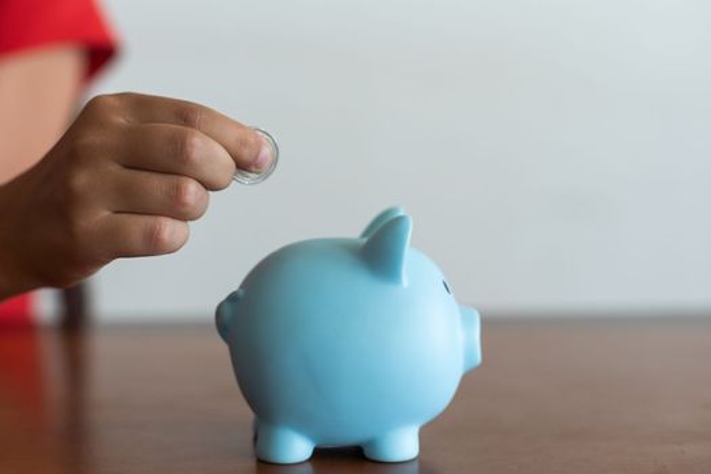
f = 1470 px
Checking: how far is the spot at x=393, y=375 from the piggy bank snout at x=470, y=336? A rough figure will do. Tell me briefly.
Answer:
Approximately 5 centimetres.
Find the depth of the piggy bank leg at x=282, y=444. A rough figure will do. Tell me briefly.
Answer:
About 62 centimetres.
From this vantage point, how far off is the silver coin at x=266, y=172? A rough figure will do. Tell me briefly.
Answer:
61 centimetres from the camera.
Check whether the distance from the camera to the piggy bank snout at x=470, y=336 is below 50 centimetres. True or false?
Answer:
False
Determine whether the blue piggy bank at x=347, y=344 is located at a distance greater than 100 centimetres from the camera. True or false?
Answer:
False
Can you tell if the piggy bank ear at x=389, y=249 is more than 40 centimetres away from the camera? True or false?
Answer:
True
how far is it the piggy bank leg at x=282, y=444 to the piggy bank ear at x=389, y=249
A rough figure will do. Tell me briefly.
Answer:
roughly 9 centimetres
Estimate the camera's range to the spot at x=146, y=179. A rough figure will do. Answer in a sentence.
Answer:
The depth is 60 centimetres.
